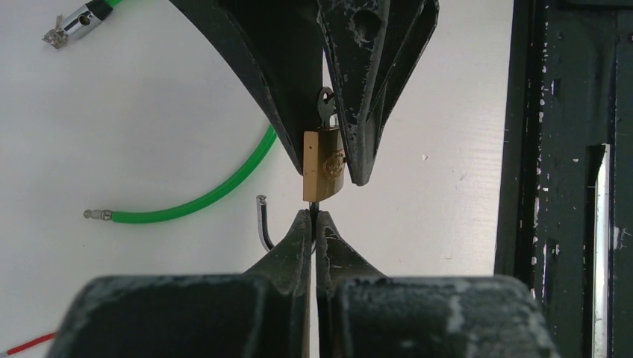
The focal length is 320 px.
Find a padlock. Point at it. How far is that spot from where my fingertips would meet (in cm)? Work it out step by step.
Where the fingertips would meet: pixel (314, 218), depth ≈ 14.9 cm
Padlock: pixel (324, 153), depth ≈ 14.2 cm
Ahead = object depth - fingertip depth = 14.2 - 14.9 = -0.7 cm
Right of the fingertips ≈ 0.4 cm
Down from the fingertips ≈ -2.9 cm
Total distance = sqrt(ahead^2 + right^2 + down^2) = sqrt((-0.7)^2 + 0.4^2 + (-2.9)^2) = 3.0 cm
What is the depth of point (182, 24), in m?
0.371
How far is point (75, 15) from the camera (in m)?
0.367
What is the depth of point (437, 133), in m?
0.313
